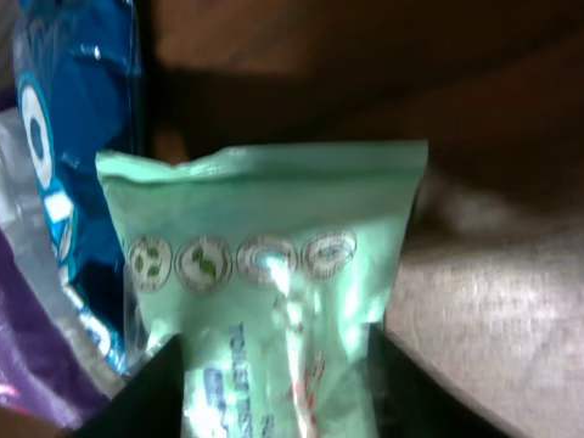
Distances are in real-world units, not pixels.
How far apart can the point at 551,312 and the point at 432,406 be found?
5.6cm

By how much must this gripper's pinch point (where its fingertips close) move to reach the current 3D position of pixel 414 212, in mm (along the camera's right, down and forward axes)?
(38, -36, 9)

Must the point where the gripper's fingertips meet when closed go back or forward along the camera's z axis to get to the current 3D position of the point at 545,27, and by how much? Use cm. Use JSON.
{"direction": "back", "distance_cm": 1.7}

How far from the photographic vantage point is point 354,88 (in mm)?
97

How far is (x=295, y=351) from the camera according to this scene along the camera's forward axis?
9.0cm

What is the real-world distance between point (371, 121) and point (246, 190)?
0.04 m

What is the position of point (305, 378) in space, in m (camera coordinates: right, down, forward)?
(0.003, 0.037, 0.093)

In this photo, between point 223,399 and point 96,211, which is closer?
point 223,399

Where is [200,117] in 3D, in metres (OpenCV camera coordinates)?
(-0.029, -0.032, 0.121)

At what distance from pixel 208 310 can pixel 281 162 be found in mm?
37

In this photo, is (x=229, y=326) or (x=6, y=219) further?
(x=6, y=219)

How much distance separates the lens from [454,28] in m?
0.08

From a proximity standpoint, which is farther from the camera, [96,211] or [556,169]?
[96,211]

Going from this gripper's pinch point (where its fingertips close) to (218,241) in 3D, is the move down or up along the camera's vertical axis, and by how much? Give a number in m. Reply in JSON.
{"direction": "up", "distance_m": 0.029}

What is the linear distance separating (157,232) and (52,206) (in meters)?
0.05

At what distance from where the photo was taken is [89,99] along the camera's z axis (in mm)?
105

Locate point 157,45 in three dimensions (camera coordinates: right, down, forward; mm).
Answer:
(-41, -53, 116)

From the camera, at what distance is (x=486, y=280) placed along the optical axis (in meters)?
0.10

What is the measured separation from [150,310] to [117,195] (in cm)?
3.0

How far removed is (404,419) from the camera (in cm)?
6.9

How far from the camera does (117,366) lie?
0.411 feet

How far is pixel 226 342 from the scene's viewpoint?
0.09 metres

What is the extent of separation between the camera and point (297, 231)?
87 mm

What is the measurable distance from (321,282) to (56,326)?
10.9 cm

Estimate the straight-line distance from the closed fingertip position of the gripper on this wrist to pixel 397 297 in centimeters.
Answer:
4.5
